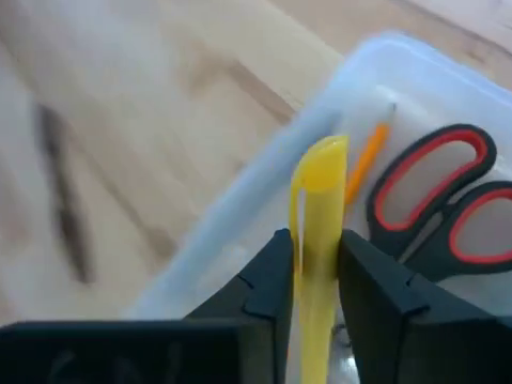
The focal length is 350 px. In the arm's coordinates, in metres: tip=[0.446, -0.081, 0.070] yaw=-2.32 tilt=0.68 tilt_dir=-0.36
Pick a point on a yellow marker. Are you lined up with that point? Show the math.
Yellow marker: pixel (314, 250)
Where the gripper would land if lowered vertically: (323, 251)
Offset right in the picture ≈ -0.001 m
Offset up in the picture ≈ -0.001 m
Picture right, in the arm's axes = (cos(yaw), sin(yaw)) = (cos(-2.32), sin(-2.32)) = (-0.681, -0.732)
Picture up, in the arm's axes = (-sin(yaw), cos(yaw)) = (0.732, -0.681)
Move = offset right × picture right + offset up × picture up = -0.001 × (-0.681, -0.732) + (-0.001) × (0.732, -0.681) = (0.000, 0.001) m
New position = tip + move = (0.446, -0.081) + (0.000, 0.001) = (0.446, -0.080) m
Distance to move = √(0.000² + 0.001²) = 0.001 m
Lined up (within 0.02 m)? 0.001 < 0.02, so yes
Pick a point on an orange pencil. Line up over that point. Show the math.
Orange pencil: pixel (365, 163)
Where the gripper would land if lowered vertically: (323, 251)
Offset right in the picture ≈ 0.008 m
Offset up in the picture ≈ 0.053 m
Picture right, in the arm's axes = (cos(yaw), sin(yaw)) = (cos(-2.32), sin(-2.32)) = (-0.681, -0.732)
Picture up, in the arm's axes = (-sin(yaw), cos(yaw)) = (0.732, -0.681)
Move = offset right × picture right + offset up × picture up = 0.008 × (-0.681, -0.732) + 0.053 × (0.732, -0.681) = (0.033, -0.042) m
New position = tip + move = (0.446, -0.081) + (0.033, -0.042) = (0.479, -0.123) m
Distance to move = √(0.033² + (-0.042)²) = 0.053 m
Lined up before moving (within 0.02 m)? 0.053 ≥ 0.02, so no
